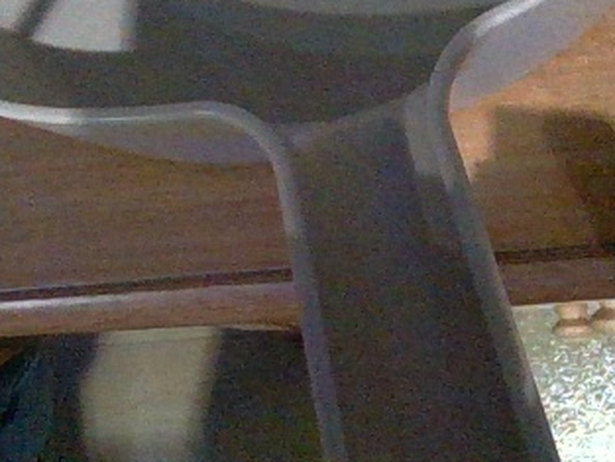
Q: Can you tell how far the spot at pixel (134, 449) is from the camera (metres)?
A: 0.722 m
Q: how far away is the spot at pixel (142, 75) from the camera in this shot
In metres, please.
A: 0.219 m
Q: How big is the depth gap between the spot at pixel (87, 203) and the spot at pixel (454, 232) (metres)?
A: 0.097 m
